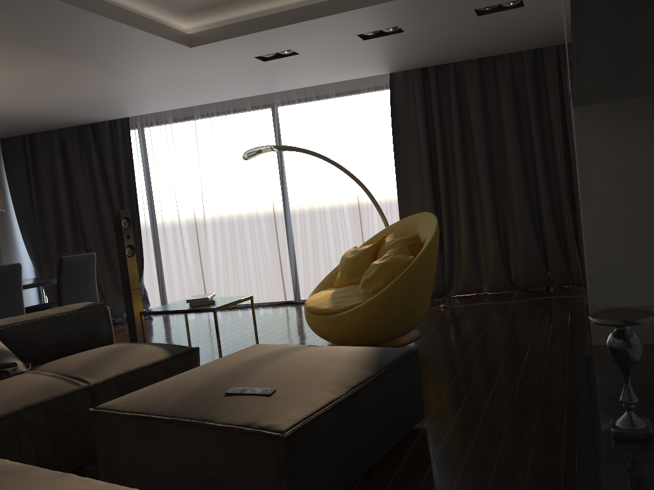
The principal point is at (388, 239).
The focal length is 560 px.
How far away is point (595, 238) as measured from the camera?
2.68m

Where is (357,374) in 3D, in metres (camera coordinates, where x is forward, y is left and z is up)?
(2.37, 0.13, -0.57)

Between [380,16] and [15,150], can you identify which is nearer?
[380,16]

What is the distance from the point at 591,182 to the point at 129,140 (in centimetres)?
630

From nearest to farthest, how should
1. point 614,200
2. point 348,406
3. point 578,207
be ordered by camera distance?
point 348,406 < point 614,200 < point 578,207

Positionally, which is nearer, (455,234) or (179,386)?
(179,386)

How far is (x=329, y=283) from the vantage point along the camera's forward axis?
5.16 metres

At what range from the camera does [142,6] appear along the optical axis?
4.00m

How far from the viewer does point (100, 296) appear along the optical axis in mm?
7387

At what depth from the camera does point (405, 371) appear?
2.61 meters

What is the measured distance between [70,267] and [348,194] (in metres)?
3.08

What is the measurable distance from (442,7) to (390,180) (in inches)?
105

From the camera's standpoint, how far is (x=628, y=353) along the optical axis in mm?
2090

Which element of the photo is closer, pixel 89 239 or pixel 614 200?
pixel 614 200

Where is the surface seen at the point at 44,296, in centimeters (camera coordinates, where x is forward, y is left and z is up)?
(796, 488, -82)

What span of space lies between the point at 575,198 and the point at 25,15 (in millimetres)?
4882

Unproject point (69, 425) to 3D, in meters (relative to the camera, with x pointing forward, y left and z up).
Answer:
(2.58, 1.47, -0.86)

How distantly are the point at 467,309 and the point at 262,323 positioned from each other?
216 centimetres

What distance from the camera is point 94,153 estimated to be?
7206mm

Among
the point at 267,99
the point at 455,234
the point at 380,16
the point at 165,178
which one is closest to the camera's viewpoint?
the point at 380,16

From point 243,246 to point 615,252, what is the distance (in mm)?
5349

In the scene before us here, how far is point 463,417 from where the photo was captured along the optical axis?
280cm

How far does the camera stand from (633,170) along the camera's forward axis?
2.60 meters
